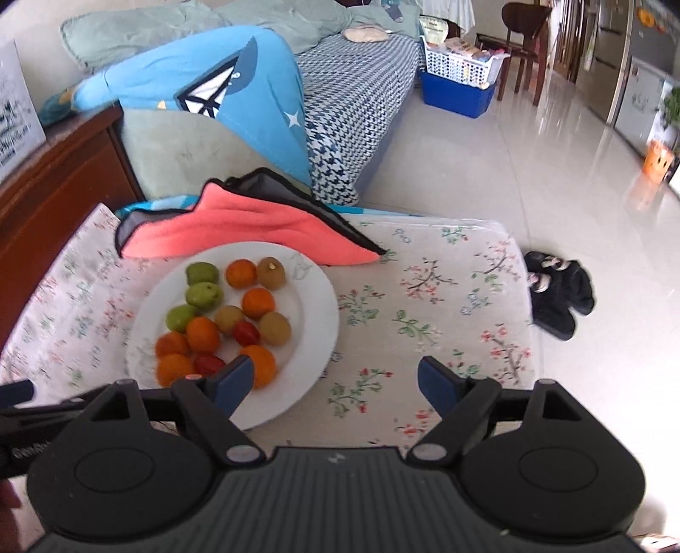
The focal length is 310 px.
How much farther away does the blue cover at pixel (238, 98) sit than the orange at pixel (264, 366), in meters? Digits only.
0.090

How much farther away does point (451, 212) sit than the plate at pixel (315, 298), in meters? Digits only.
0.619

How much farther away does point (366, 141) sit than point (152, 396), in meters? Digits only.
0.648

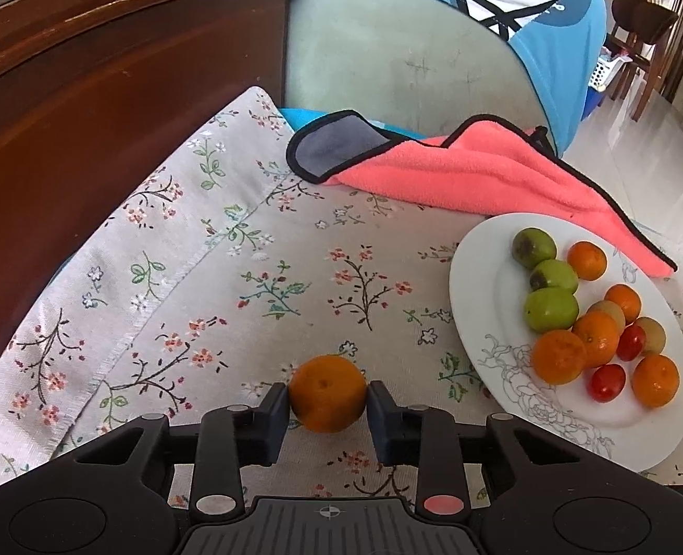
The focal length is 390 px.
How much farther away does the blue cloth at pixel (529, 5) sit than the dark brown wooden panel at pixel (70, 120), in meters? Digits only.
0.100

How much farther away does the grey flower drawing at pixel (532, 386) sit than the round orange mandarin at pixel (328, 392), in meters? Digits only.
0.049

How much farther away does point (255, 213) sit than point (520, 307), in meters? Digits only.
0.042

